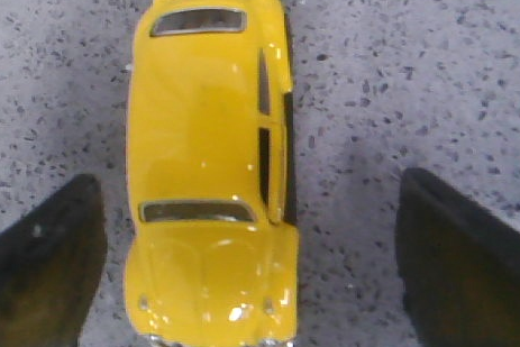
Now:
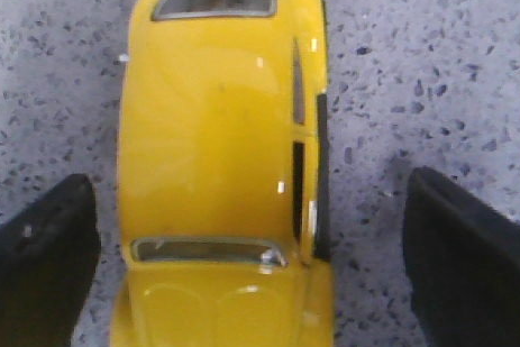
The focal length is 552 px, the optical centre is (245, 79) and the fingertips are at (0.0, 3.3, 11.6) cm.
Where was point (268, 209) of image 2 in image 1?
[241, 180]
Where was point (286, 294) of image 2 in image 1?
[257, 245]
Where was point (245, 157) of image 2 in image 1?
[223, 137]
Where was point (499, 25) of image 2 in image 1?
[428, 34]
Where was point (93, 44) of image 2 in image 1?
[105, 56]
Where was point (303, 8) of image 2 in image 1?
[270, 24]
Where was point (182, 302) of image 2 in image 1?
[179, 249]
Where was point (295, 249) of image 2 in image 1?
[264, 211]
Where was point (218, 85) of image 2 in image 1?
[202, 86]
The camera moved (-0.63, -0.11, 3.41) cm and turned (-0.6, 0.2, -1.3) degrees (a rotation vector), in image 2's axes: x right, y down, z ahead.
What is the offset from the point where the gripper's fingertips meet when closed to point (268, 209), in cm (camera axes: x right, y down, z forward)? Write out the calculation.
Same point in image 1: (241, 180)
Lens distortion: small
Without the rotation = (241, 180) rotated by (0.6, -0.2, 1.3) degrees = (237, 174)
Parallax in y = 174 - 209 = -35 px
Pixels from centre = 174 - 79 = 95 px
Depth = (focal length * move down - pixels from centre * move ahead) / parallax = (552 * (-0.11) - 95 * 3.41) / (-35) = (-60.72 - 323.95) / (-35) = -384.67 / (-35) = 11.0 cm
Right of the camera = (x - centre x) * depth / focal length = (268 - 245) * 11.0 / 552 = 0.5 cm
Down from the camera = (y - centre y) * depth / focal length = (209 - 79) * 11.0 / 552 = 2.6 cm
Offset = (right, down, depth) - fingertips = (0.5, 2.6, 11.0) - (0.0, 3.3, 11.6) = (0.5, -0.7, -0.6) cm
Would the fingertips close on that exact spot? yes
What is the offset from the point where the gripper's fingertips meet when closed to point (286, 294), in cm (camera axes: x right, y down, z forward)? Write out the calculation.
Same point in image 1: (257, 245)
Lens distortion: small
Without the rotation = (257, 245) rotated by (0.6, -0.2, 1.3) degrees = (251, 239)
Parallax in y = 239 - 294 = -55 px
Pixels from centre = 239 - 79 = 160 px
Depth = (focal length * move down - pixels from centre * move ahead) / parallax = (552 * (-0.11) - 160 * 3.41) / (-55) = (-60.72 - 545.6) / (-55) = -606.32 / (-55) = 11.0 cm
Right of the camera = (x - centre x) * depth / focal length = (286 - 245) * 11.0 / 552 = 0.8 cm
Down from the camera = (y - centre y) * depth / focal length = (294 - 79) * 11.0 / 552 = 4.3 cm
Offset = (right, down, depth) - fingertips = (0.8, 4.3, 11.0) - (0.0, 3.3, 11.6) = (0.8, 1.0, -0.6) cm
Would the fingertips close on that exact spot? yes
